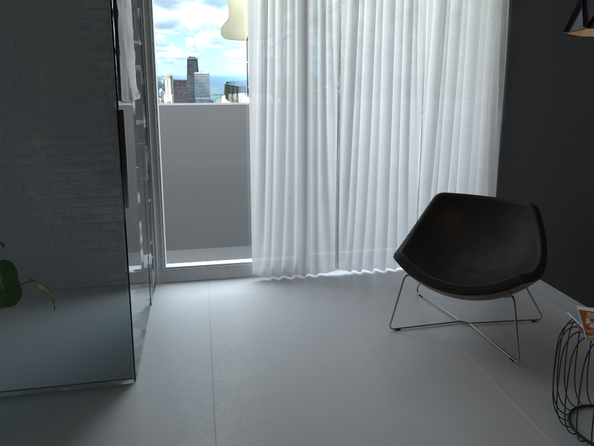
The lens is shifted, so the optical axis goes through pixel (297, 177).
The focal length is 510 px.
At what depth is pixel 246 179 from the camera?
361 cm

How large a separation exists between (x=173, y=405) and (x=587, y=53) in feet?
9.33

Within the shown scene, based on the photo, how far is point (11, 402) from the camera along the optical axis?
2.26m

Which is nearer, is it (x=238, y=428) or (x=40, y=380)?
(x=238, y=428)

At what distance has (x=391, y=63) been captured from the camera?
11.4 feet

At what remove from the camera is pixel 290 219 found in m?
3.58

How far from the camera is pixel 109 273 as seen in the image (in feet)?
7.52

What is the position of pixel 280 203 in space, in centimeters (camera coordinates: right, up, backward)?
(-11, -18, -353)

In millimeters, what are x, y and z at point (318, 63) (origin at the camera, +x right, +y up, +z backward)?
(146, 764, -3450)

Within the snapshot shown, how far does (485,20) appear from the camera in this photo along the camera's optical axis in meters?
3.57

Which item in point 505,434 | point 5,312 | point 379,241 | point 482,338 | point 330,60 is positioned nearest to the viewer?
point 505,434

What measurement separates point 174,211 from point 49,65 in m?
1.63

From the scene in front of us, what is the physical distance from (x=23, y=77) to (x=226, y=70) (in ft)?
5.04

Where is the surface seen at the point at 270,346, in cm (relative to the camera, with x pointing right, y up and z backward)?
(-14, -90, -274)

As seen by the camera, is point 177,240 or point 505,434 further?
point 177,240

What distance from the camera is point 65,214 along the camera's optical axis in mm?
2211

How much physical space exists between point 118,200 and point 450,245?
1.98 meters

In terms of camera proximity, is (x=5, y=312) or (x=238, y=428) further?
(x=5, y=312)

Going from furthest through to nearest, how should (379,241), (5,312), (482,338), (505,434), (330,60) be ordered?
1. (379,241)
2. (330,60)
3. (482,338)
4. (5,312)
5. (505,434)

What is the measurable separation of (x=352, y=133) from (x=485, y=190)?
1096 millimetres

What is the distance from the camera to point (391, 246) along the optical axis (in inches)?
149

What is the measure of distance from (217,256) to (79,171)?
164 centimetres

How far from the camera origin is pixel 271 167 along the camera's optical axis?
3.48 metres
